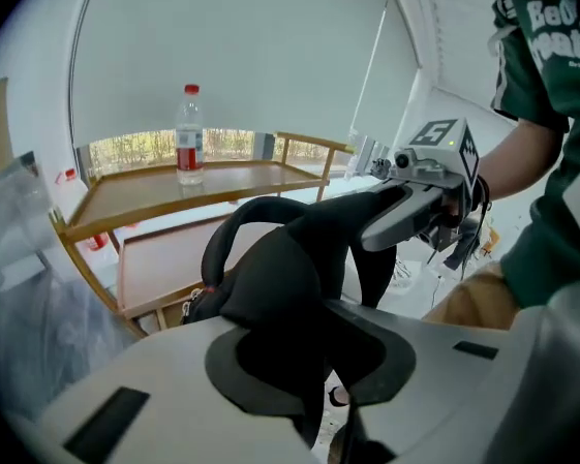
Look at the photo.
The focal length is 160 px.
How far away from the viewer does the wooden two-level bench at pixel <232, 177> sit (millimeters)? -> 410mm
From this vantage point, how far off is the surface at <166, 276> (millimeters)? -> 386mm
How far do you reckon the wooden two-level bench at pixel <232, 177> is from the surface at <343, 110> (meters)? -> 1.240m
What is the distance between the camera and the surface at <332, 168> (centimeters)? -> 182.3cm
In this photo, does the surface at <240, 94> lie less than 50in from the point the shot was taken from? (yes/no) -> yes
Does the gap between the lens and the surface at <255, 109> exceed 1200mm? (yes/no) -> no
